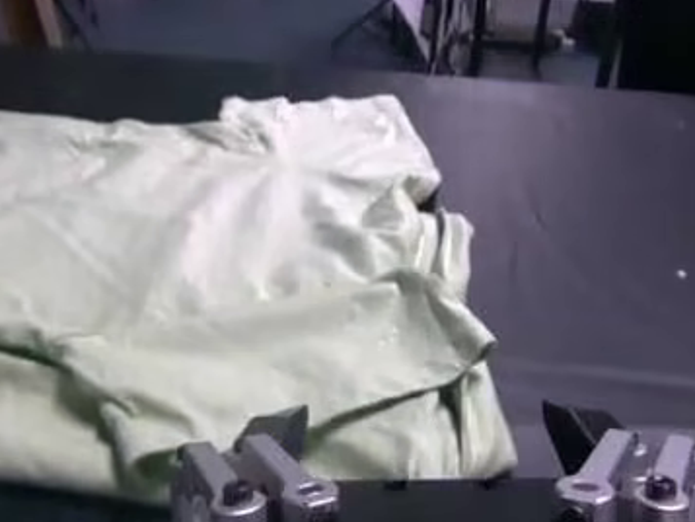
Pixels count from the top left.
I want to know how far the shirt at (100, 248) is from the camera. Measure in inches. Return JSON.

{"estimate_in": 15.3}

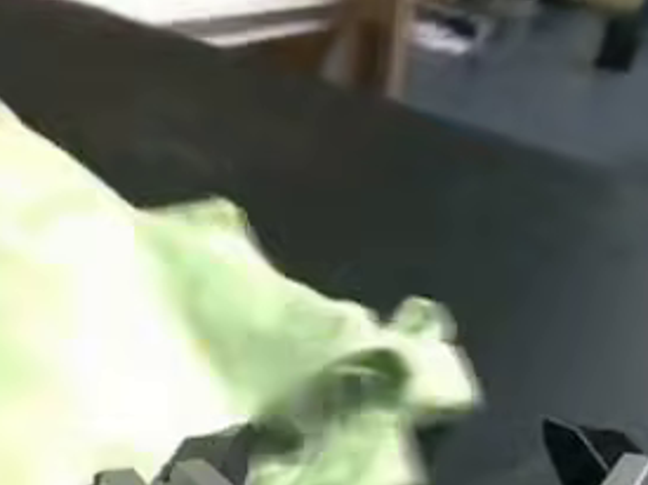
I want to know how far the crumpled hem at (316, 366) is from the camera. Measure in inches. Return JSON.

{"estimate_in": 10.2}

